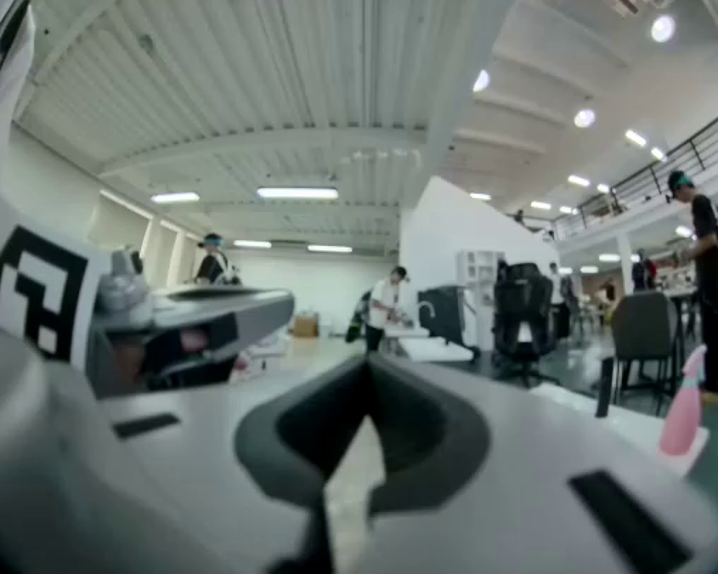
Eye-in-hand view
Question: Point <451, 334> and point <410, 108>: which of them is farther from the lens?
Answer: Point <451, 334>.

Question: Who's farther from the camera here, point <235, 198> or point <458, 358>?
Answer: Point <235, 198>.

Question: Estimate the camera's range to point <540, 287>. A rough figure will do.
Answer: 1.4 m.

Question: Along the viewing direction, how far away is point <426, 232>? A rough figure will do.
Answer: 3.6 m.

